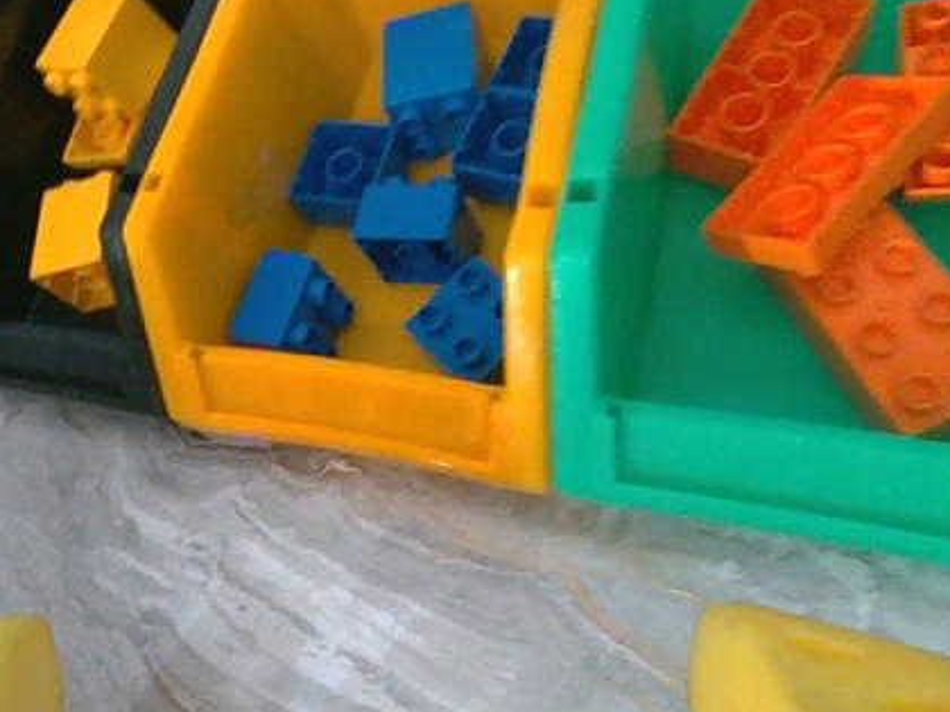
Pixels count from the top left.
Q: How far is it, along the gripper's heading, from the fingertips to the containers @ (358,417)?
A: 0.139 m
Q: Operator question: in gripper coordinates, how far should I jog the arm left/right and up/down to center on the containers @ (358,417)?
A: left by 0.002 m, down by 0.056 m
